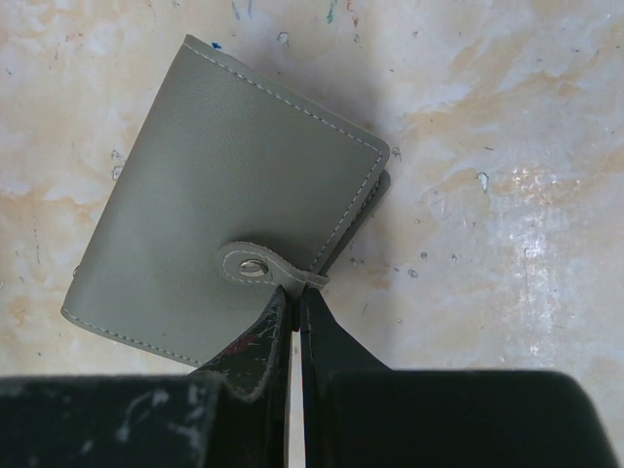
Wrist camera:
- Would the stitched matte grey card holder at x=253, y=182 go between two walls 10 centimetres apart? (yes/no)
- yes
